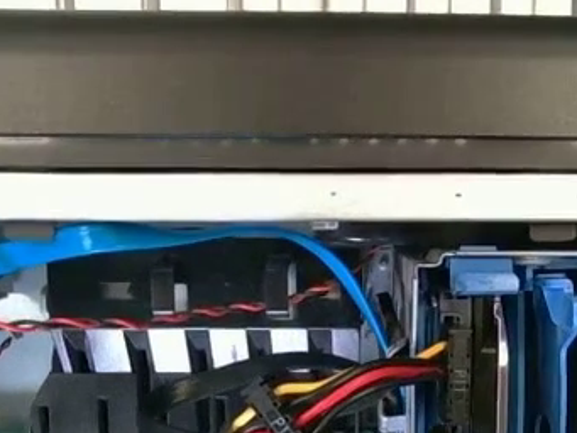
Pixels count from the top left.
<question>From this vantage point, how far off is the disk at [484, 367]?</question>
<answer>Approx. 6.6 inches</answer>
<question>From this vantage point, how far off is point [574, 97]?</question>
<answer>Approx. 5.8 inches</answer>
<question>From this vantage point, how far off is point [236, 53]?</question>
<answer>Approx. 6.2 inches</answer>
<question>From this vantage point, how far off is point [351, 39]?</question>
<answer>Approx. 6.1 inches</answer>
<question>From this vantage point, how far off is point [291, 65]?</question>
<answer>Approx. 6.1 inches</answer>
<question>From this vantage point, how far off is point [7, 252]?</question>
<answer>Approx. 7.0 inches</answer>
